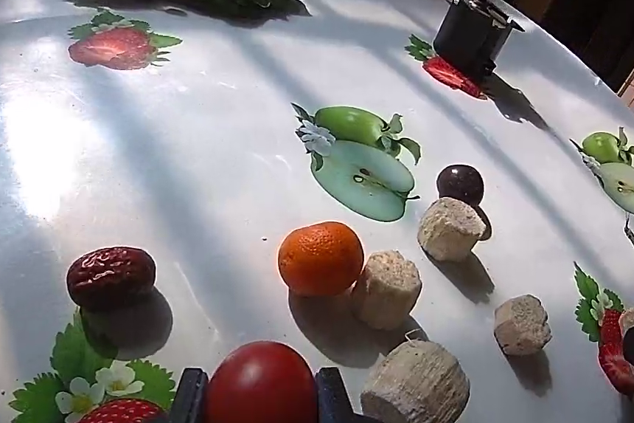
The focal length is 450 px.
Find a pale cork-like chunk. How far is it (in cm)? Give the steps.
Pixel: (387, 289)
Edges: (369, 327), (403, 256)
Span in the image = sqrt((403 - 369)**2 + (327 - 256)**2) = 79 px
True span ~ 3.1 cm
Distance = focal length * true span / span in the image = 450 * 3.1 / 79 = 17.7 cm
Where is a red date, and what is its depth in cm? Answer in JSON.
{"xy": [110, 278], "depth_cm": 14.8}
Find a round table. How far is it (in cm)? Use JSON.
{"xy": [190, 149], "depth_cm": 21.4}
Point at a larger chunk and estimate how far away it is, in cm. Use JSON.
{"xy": [416, 398], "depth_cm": 13.2}
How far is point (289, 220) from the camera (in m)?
0.200
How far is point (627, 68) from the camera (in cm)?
165.9
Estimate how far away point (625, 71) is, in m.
1.679
